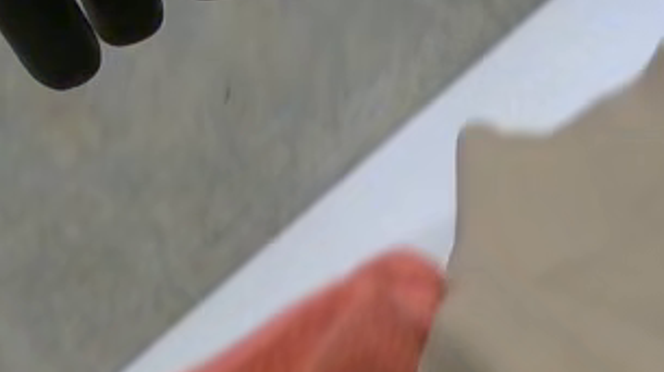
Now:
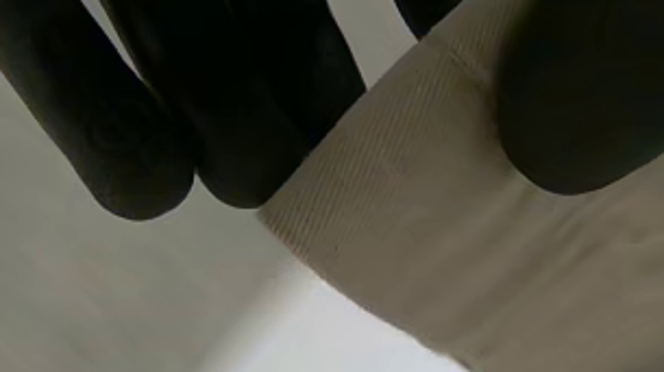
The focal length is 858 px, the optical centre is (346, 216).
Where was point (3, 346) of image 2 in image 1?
[173, 98]
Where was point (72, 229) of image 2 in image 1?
out of view
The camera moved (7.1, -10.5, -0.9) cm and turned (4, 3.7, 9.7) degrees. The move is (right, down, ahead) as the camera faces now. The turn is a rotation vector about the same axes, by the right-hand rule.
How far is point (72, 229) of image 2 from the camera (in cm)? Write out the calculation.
In image 1: out of view, so can't triangulate
Depth ~ 58.9 cm
